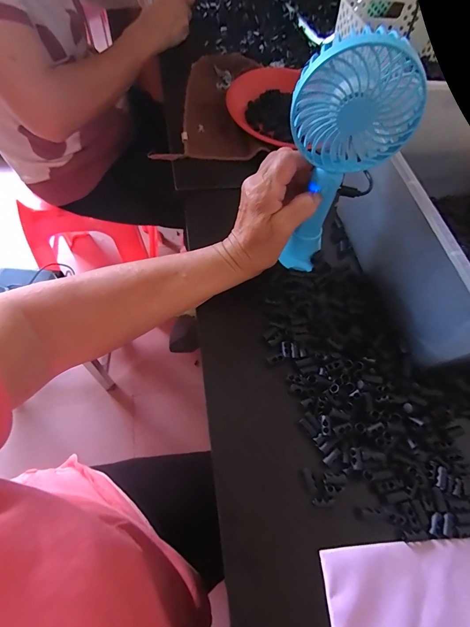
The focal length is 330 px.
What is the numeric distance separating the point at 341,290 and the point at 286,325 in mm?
84

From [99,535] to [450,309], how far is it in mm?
319

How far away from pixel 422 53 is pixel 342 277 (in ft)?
1.893

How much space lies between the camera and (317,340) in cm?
34.6

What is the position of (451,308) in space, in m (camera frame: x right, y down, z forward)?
(0.173, -0.004, 0.263)

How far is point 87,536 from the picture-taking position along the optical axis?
23.0 cm

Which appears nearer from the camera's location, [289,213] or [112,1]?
[289,213]

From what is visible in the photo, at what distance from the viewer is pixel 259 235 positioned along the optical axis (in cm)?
31.4

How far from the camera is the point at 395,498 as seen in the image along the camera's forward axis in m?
0.279

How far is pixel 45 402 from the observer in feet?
3.314

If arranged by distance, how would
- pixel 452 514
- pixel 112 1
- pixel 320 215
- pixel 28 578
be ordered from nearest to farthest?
pixel 28 578
pixel 452 514
pixel 320 215
pixel 112 1

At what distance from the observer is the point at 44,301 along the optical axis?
29.6 cm

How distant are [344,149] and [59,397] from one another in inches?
41.32

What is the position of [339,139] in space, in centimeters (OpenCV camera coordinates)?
(9.1, -15.2, 28.8)

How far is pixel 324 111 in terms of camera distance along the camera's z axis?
0.269 m

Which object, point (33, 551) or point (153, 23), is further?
point (153, 23)

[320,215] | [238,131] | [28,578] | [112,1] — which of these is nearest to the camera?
[28,578]

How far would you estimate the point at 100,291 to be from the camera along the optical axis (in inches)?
12.36

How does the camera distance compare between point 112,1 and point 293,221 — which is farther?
point 112,1

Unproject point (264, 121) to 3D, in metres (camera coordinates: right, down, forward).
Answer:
(0.047, -0.310, 0.533)

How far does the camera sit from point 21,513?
0.674 feet

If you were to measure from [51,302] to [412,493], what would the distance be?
0.358 metres

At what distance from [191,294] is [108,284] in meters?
0.080
